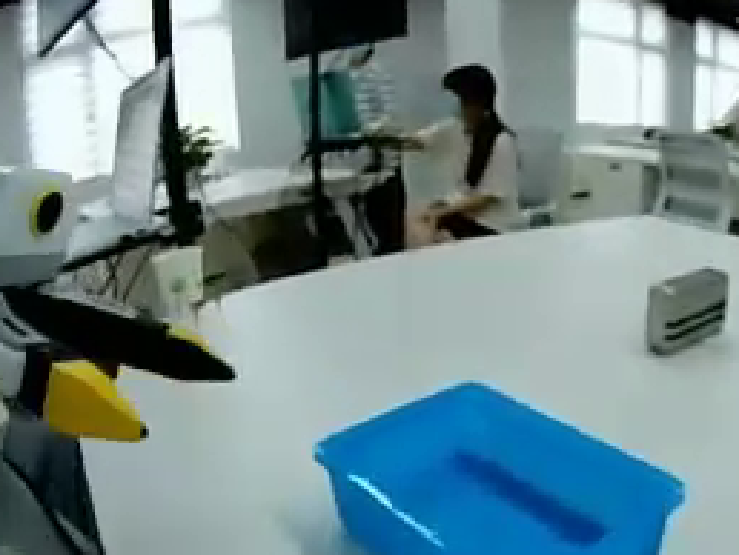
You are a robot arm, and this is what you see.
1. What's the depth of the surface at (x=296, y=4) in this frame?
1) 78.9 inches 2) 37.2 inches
1
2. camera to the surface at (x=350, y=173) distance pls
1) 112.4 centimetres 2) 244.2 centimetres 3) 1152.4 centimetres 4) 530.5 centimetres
2
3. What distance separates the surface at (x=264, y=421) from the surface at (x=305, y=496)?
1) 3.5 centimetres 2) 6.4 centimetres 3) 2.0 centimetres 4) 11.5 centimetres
4
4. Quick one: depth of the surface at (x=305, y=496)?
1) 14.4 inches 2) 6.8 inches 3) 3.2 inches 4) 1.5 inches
1
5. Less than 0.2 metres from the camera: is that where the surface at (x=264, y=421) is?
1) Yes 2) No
2
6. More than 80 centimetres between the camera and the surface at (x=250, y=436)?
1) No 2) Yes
1
